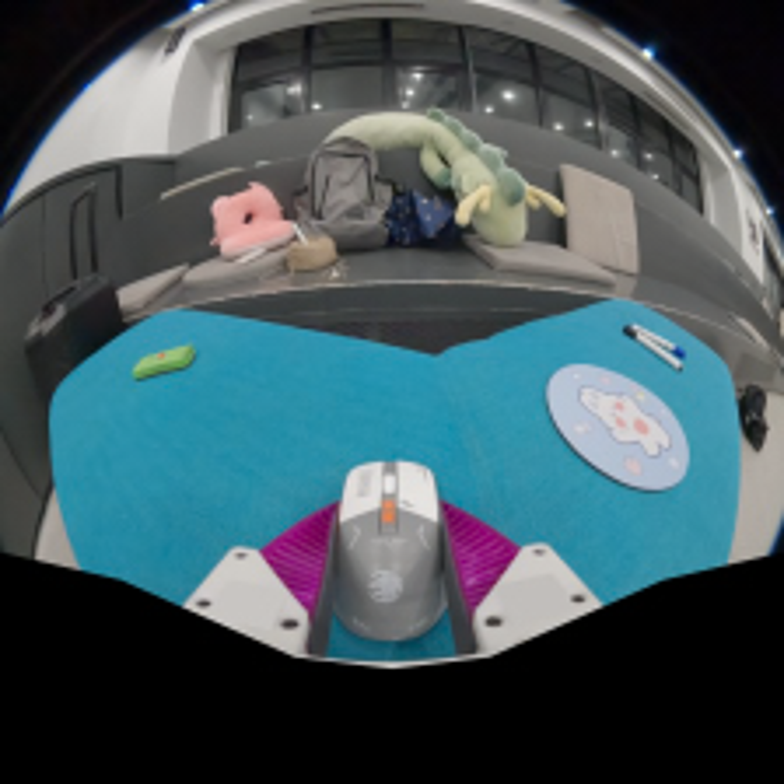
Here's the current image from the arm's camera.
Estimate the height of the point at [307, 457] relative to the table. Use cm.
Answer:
0.0
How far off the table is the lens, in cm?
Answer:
18.4
